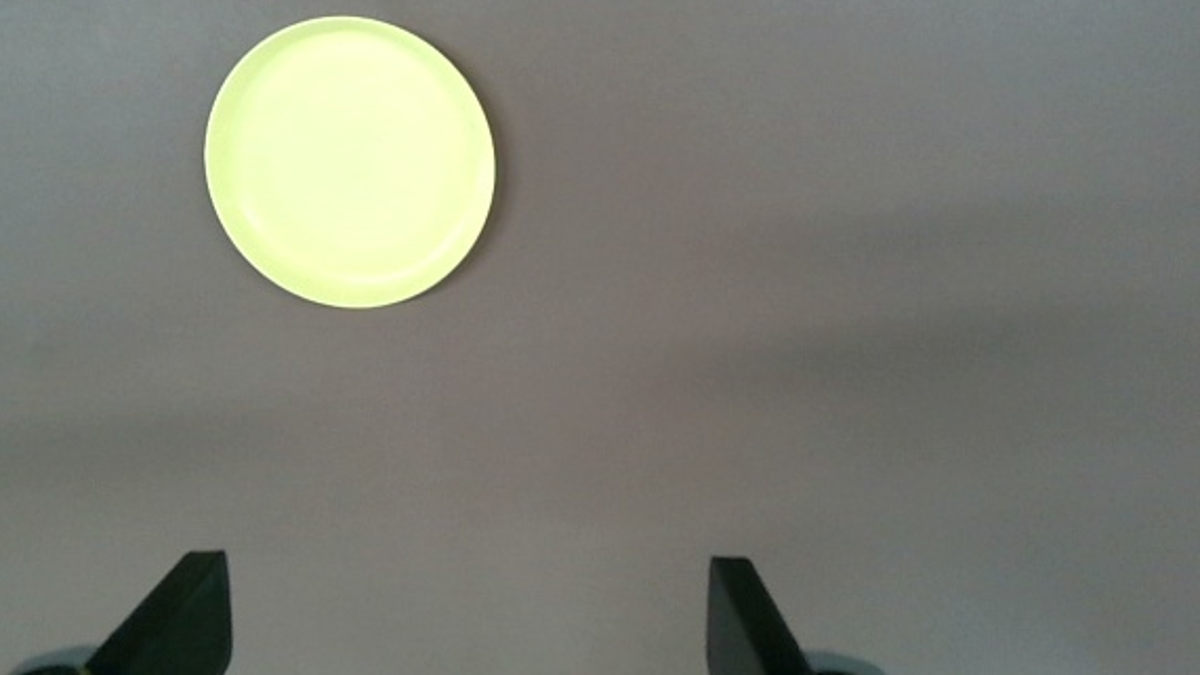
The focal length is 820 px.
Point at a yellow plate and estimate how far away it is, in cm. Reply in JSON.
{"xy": [347, 135], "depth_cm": 52.6}
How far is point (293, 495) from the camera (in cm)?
59.2
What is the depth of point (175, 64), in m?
0.520
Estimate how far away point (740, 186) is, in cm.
53.5
